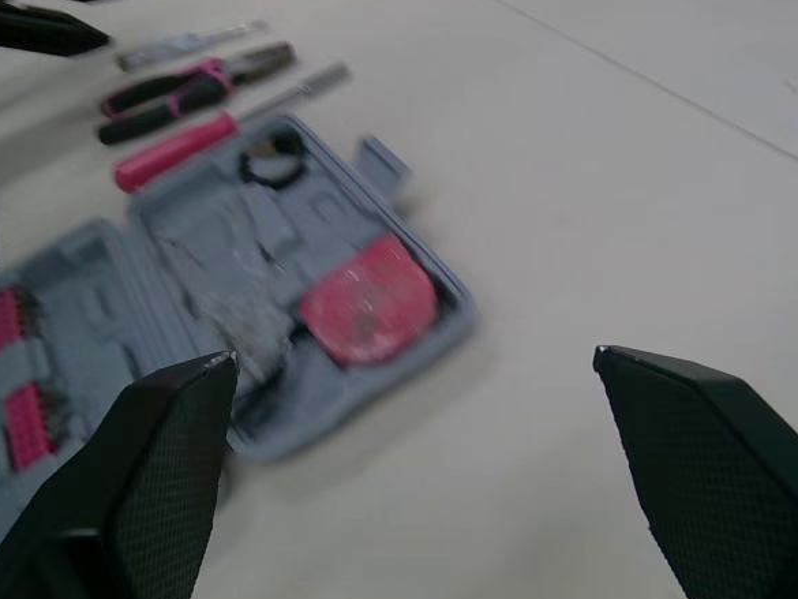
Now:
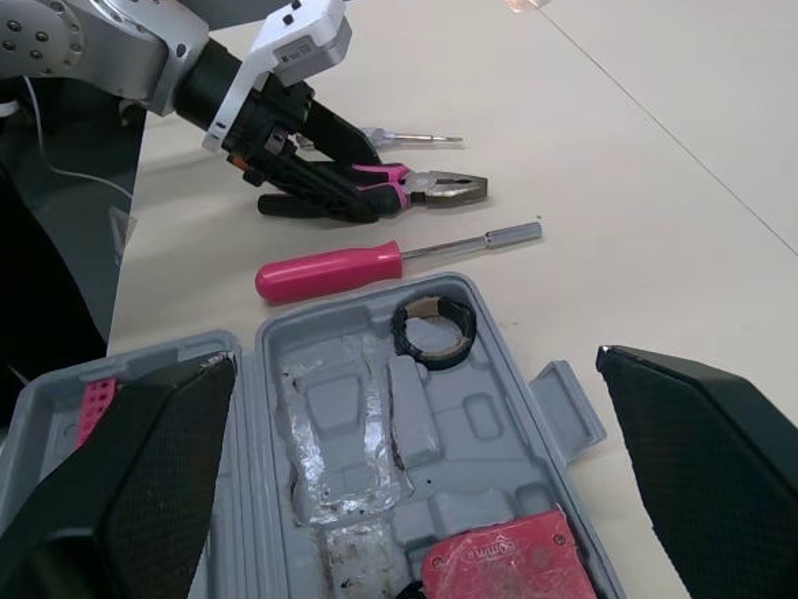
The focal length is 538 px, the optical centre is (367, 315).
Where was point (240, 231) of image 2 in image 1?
[91, 156]
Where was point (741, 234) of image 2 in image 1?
[505, 24]
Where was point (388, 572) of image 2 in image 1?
[277, 328]
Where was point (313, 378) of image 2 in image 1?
[186, 236]
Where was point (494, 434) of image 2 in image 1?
[339, 216]
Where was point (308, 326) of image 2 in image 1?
[169, 195]
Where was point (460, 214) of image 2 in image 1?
[280, 81]
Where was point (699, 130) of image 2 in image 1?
out of view
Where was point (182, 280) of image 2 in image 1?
[50, 210]
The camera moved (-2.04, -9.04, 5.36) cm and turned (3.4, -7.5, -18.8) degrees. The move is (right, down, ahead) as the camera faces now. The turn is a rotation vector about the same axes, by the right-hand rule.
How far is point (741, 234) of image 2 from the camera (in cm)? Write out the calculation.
In image 1: (505, 24)
Lens distortion: small
Corrected for the turn = (505, 24) rotated by (-3.4, 7.5, 18.8) degrees = (662, 122)
Disparity in y = 122 - 234 = -112 px
Pixels from centre = 122 - 315 = -193 px
Depth = (focal length * move down - pixels from centre * move ahead) / disparity = (538 * (-9.04) - (-193) * 5.36) / (-112) = (-4863.52 - (-1034.48)) / (-112) = -3829.04 / (-112) = 34.2 cm
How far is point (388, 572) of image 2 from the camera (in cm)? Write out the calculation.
In image 1: (277, 328)
Lens distortion: small
Corrected for the turn = (277, 328) rotated by (-3.4, 7.5, 18.8) degrees = (342, 341)
Disparity in y = 341 - 572 = -231 px
Pixels from centre = 341 - 315 = 26 px
Depth = (focal length * move down - pixels from centre * move ahead) / disparity = (538 * (-9.04) - 26 * 5.36) / (-231) = (-4863.52 - 139.36) / (-231) = -5002.88 / (-231) = 21.7 cm
